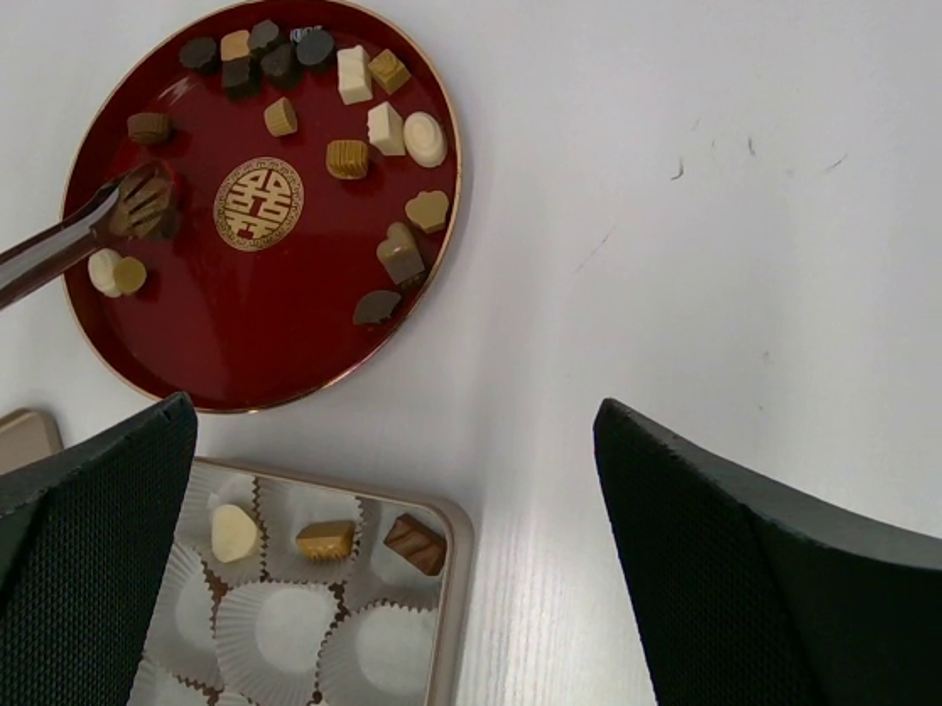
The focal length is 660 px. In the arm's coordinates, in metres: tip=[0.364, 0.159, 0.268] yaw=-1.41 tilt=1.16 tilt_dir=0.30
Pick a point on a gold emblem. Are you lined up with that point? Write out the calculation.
Gold emblem: at (260, 196)
Where the gripper would land if it went straight down: (525, 472)
Error right in the image ~ -0.177 m
Error up in the image ~ 0.192 m
Image right, in the arm's axes = (cos(yaw), sin(yaw)) = (cos(-1.41), sin(-1.41)) = (0.160, -0.987)
Image up, in the arm's axes = (-sin(yaw), cos(yaw)) = (0.987, 0.160)
Move = error right * image right + error up * image up = -0.177 * (0.160, -0.987) + 0.192 * (0.987, 0.160) = (0.161, 0.205) m
Target = tip + move = (0.364, 0.159) + (0.161, 0.205) = (0.525, 0.364) m
Length of the move = sqrt(0.161**2 + 0.205**2) = 0.261 m
Lined up (within 0.02 m)? 0.261 >= 0.02, so no
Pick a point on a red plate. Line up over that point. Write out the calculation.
Red plate: at (250, 331)
Where the gripper would land if it went straight down: (525, 472)
Error right in the image ~ -0.178 m
Error up in the image ~ 0.094 m
Image right, in the arm's axes = (cos(yaw), sin(yaw)) = (cos(-1.41), sin(-1.41)) = (0.160, -0.987)
Image up, in the arm's axes = (-sin(yaw), cos(yaw)) = (0.987, 0.160)
Move = error right * image right + error up * image up = -0.178 * (0.160, -0.987) + 0.094 * (0.987, 0.160) = (0.064, 0.191) m
Target = tip + move = (0.364, 0.159) + (0.064, 0.191) = (0.428, 0.350) m
Length of the move = sqrt(0.064**2 + 0.191**2) = 0.201 m
Already lined up (within 0.02 m)? 0.201 >= 0.02, so no
